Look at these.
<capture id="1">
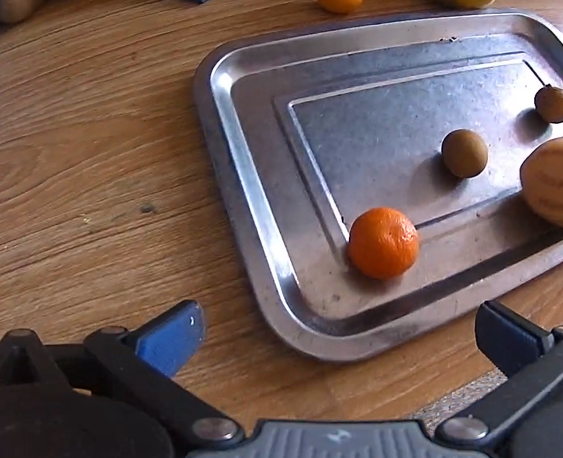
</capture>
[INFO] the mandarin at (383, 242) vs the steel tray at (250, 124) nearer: The mandarin.
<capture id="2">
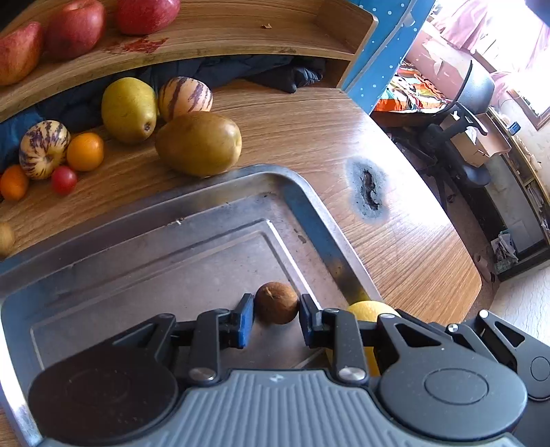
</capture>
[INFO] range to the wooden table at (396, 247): 23.3 centimeters.
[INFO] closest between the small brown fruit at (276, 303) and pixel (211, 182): The small brown fruit at (276, 303).
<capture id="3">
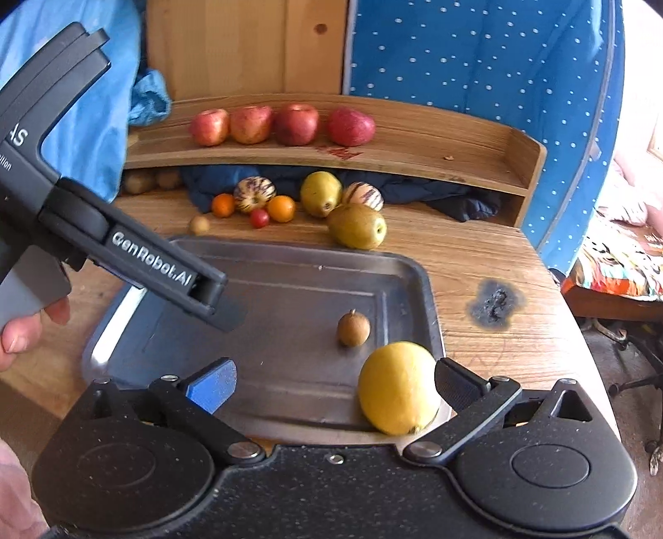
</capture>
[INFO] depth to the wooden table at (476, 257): 35.3 centimeters.
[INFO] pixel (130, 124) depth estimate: 37.8 centimeters.
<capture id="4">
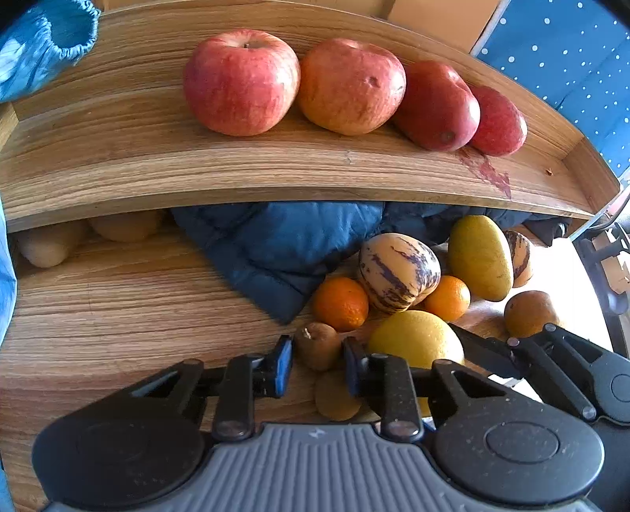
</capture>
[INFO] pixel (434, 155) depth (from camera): 18.7 centimeters.
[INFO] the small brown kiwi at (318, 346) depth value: 14.8 centimeters.
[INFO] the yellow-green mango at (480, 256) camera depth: 19.4 centimeters.
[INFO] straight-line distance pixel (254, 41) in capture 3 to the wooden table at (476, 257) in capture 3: 45.9 centimeters.
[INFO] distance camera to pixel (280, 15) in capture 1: 29.2 centimeters.
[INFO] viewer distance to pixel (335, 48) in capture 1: 26.7 centimeters.
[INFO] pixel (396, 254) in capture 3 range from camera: 32.3 centimeters.
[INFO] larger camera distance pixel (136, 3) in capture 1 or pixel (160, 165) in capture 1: Pixel (136, 3) in capture 1.
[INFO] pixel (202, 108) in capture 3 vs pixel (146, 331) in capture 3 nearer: Pixel (146, 331) in capture 3.
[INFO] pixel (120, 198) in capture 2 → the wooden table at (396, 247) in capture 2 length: 25.2 centimeters.
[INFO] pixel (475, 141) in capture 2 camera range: 103.8 centimeters.
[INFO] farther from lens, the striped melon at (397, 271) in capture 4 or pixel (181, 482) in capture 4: The striped melon at (397, 271) in capture 4.
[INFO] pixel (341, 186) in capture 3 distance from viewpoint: 37.9 centimeters.
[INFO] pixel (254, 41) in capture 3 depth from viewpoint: 36.3 centimeters.
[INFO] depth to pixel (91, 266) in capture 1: 20.6 centimeters.
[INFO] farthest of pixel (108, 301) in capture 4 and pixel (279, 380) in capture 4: Pixel (108, 301) in capture 4.
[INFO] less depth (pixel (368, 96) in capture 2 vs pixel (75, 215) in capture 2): Pixel (75, 215) in capture 2.
